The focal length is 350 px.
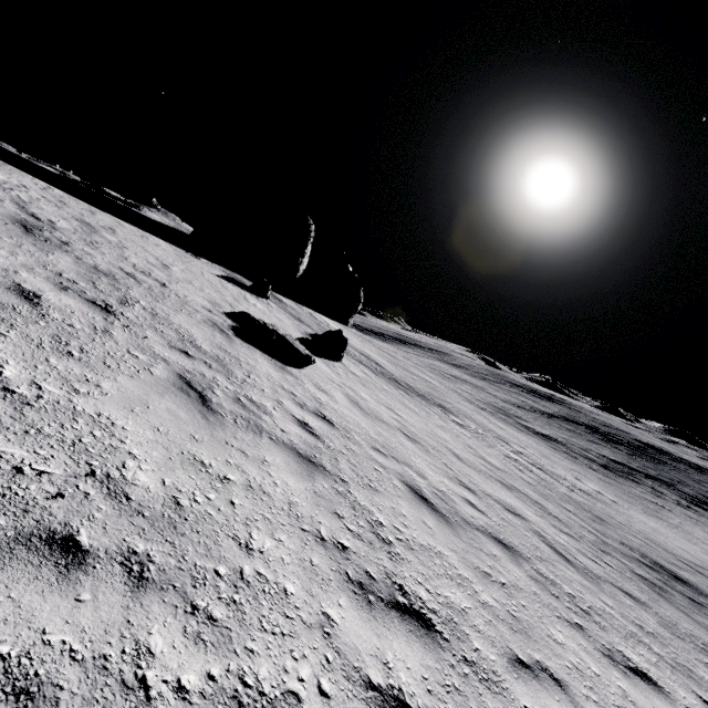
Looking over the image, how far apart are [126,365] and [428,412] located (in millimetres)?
15571

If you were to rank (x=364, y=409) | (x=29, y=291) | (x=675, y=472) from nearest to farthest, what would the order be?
(x=29, y=291), (x=364, y=409), (x=675, y=472)

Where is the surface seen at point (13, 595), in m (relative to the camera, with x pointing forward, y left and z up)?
(1.69, 1.62, -1.15)

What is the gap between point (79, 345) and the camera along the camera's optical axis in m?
4.11

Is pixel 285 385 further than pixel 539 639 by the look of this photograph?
Yes

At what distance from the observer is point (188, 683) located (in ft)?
5.80

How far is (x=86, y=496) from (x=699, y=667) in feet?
32.4

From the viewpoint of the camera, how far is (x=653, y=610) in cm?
784

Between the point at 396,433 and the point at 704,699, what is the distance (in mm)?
6679

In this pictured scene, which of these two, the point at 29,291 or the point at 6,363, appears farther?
the point at 29,291

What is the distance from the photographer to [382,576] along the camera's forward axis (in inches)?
138

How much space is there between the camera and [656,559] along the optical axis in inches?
511

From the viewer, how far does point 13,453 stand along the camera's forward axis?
238cm

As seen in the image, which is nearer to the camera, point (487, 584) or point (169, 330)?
point (487, 584)

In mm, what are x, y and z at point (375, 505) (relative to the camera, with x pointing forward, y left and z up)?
(4910, -299, -2094)

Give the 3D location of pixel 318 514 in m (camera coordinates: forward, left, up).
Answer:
(3.83, 0.39, -1.74)

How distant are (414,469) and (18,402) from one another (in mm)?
6524

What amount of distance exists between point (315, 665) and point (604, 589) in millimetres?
7994

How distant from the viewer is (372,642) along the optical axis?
268 cm

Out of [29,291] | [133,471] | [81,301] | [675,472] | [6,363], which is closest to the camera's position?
[133,471]

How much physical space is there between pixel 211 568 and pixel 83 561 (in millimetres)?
768

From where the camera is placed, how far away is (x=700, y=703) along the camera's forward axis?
4977 millimetres

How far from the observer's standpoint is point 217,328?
8.47 metres
